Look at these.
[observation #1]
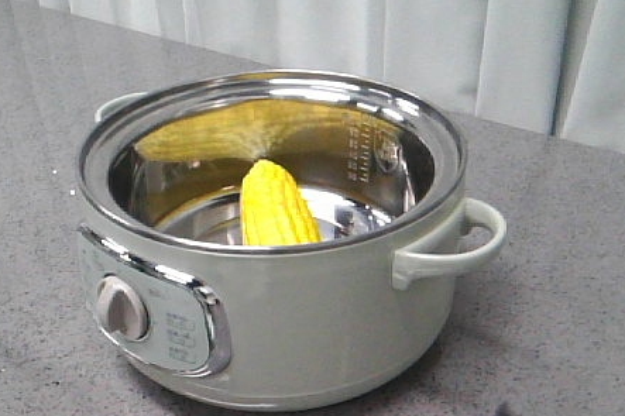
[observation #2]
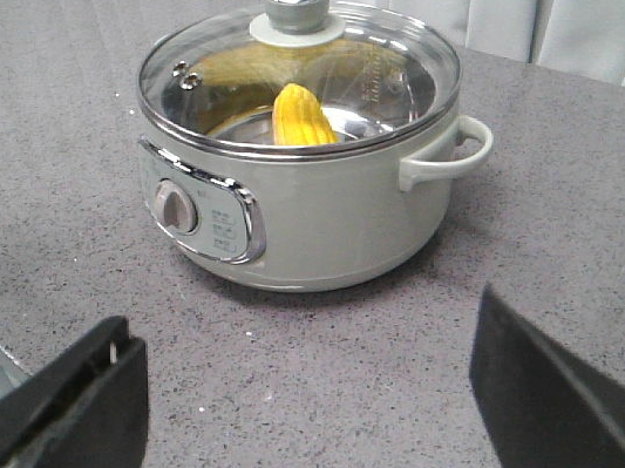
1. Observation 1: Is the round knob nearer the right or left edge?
left
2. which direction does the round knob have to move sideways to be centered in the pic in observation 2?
right
